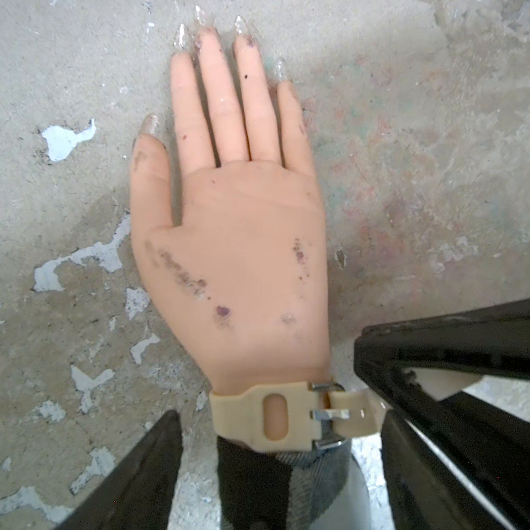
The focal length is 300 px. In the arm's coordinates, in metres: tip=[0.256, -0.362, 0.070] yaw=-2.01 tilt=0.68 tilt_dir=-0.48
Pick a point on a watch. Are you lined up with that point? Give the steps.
Watch: pixel (277, 415)
Going straight down, the gripper lands at: (284, 421)
Offset right in the image ≈ -0.003 m
Offset up in the image ≈ 0.001 m
Image right, in the arm's axes = (cos(yaw), sin(yaw)) = (cos(-2.01), sin(-2.01)) = (-0.425, -0.905)
Image up, in the arm's axes = (-sin(yaw), cos(yaw)) = (0.905, -0.425)
Move = offset right × image right + offset up × image up = -0.003 × (-0.425, -0.905) + 0.001 × (0.905, -0.425) = (0.002, 0.002) m
New position = tip + move = (0.256, -0.362) + (0.002, 0.002) = (0.258, -0.360) m
Distance to move = √(0.002² + 0.002²) = 0.003 m
Lined up (within 0.02 m)? 0.003 < 0.02, so yes
